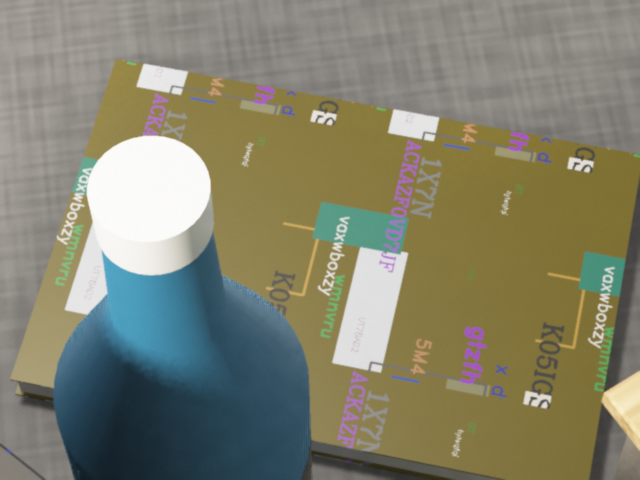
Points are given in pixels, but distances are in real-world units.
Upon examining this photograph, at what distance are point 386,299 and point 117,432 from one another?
25.3 cm

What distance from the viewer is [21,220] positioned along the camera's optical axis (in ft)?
2.679

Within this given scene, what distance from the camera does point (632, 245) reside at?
0.809 metres

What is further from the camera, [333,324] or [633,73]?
[633,73]

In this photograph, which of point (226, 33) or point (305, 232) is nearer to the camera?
point (305, 232)

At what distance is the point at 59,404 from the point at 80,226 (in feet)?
0.782

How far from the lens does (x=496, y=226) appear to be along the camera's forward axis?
0.797 metres

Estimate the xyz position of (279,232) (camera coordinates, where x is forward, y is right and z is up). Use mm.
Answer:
(796, -17, 3)

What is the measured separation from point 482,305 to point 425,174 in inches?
2.57

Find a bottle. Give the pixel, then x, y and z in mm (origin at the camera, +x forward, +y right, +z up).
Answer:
(176, 341), at (514, -38, -27)

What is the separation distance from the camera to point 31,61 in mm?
856

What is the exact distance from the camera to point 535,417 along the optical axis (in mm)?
755

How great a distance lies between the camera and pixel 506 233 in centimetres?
79.5

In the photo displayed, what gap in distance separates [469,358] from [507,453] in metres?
0.043

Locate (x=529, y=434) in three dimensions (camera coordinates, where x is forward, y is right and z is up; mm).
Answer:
(751, 81, -75)

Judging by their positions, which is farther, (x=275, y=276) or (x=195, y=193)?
(x=275, y=276)

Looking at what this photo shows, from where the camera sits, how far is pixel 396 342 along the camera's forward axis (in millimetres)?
771

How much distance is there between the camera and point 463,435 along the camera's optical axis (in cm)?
75.1
